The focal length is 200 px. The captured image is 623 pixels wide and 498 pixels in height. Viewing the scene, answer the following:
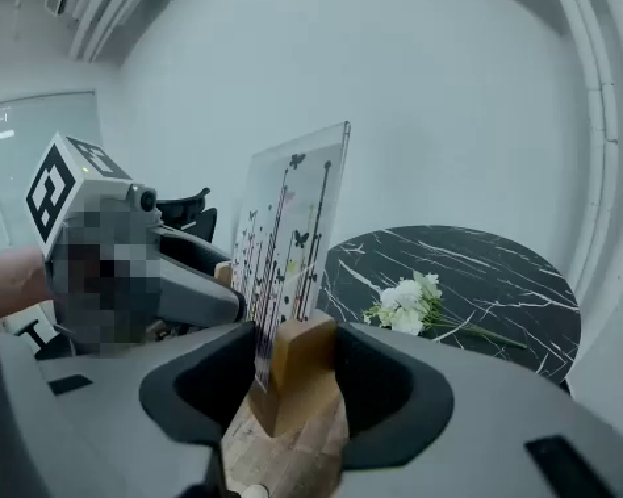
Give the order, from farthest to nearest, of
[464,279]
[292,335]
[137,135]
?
[137,135] > [464,279] > [292,335]

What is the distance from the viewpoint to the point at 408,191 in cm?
80.6

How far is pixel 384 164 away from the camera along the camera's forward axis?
2.600 feet

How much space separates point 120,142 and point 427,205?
2.79 meters

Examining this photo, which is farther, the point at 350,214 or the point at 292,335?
the point at 350,214

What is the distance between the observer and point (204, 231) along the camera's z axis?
3.287 feet

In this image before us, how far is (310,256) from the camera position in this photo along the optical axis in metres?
0.10

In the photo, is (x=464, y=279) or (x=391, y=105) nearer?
(x=464, y=279)

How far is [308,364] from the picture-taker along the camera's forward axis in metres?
0.10

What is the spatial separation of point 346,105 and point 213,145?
808 millimetres

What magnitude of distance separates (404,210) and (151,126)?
194.3 centimetres

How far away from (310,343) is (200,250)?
0.13 meters

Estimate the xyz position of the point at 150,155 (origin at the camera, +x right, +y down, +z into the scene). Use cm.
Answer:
(-140.6, -79.6, 130.8)

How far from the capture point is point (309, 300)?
3.91 inches

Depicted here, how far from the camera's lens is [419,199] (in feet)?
2.63

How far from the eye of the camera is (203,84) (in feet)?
2.86

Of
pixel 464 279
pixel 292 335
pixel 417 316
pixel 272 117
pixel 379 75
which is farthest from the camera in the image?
pixel 272 117

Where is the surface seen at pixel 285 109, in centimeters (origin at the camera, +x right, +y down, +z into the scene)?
(-11.6, -66.5, 81.1)

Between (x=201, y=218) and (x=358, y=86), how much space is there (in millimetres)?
997

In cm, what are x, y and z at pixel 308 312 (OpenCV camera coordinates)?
(-0.1, 3.2, 10.0)

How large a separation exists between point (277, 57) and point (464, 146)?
0.94m

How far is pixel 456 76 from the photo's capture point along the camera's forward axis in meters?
0.52

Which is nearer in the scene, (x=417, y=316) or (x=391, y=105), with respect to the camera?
(x=417, y=316)
